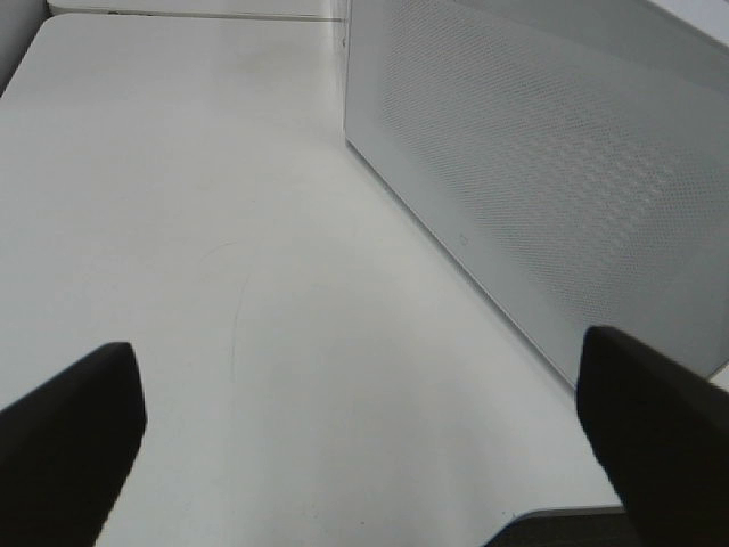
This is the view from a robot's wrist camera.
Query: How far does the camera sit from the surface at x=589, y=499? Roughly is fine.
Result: 35 centimeters.
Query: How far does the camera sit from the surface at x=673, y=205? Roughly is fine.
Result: 27 centimeters.
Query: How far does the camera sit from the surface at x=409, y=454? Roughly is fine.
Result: 36 centimeters.
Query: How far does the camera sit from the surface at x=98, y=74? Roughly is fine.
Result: 62 centimeters.
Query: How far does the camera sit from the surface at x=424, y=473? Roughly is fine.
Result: 35 centimeters.
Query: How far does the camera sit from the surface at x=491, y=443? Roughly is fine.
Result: 37 centimeters.
